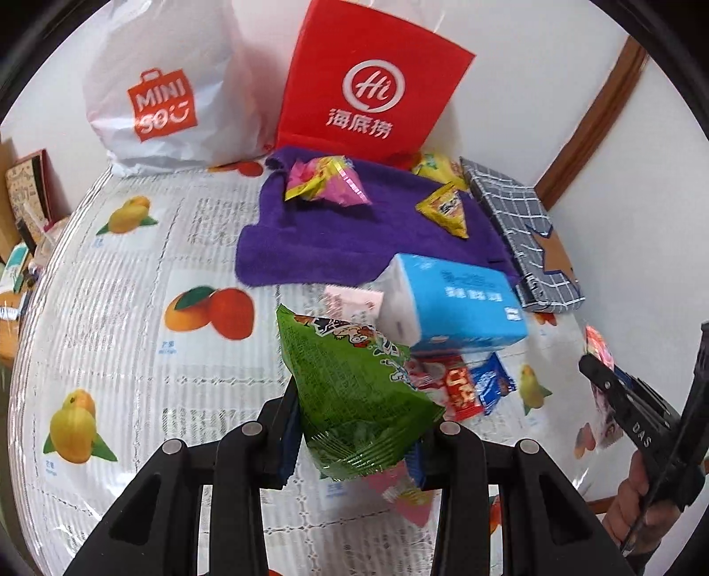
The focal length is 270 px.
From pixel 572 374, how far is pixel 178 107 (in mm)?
687

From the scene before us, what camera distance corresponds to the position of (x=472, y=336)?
8.84 inches

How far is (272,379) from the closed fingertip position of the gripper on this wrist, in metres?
0.10

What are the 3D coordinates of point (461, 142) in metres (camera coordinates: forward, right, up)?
(0.477, 0.243, 0.360)

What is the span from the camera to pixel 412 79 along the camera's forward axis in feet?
0.88

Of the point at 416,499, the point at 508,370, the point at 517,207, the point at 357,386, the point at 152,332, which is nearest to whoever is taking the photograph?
the point at 357,386

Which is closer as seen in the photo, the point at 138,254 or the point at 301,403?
the point at 301,403

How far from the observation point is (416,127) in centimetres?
34.0

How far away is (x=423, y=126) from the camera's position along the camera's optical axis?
337 mm

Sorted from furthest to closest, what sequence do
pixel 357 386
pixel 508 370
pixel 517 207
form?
pixel 517 207
pixel 508 370
pixel 357 386

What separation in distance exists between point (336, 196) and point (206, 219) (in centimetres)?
15.1

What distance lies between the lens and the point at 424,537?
163 mm

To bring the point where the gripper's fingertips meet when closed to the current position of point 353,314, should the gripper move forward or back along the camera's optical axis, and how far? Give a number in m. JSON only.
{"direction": "forward", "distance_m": 0.109}

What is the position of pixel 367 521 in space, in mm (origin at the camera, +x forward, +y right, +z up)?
(162, 14, -163)

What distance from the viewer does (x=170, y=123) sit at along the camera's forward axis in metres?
0.22

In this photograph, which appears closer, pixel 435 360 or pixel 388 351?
pixel 388 351

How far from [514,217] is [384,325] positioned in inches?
17.09

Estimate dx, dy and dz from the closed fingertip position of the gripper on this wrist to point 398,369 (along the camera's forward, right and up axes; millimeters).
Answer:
(-41, 16, 14)

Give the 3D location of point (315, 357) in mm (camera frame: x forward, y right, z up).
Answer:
(99, -13, -18)

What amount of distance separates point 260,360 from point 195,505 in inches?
6.27

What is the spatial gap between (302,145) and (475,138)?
0.39m

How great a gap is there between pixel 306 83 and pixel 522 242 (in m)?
0.45

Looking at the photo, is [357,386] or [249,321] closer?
[357,386]

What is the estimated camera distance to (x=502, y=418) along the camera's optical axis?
0.814 ft

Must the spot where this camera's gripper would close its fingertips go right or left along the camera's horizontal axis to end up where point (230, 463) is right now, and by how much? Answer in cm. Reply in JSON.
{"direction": "left", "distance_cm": 3.1}

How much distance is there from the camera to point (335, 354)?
3.81 inches

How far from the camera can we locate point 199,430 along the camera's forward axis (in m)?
0.16
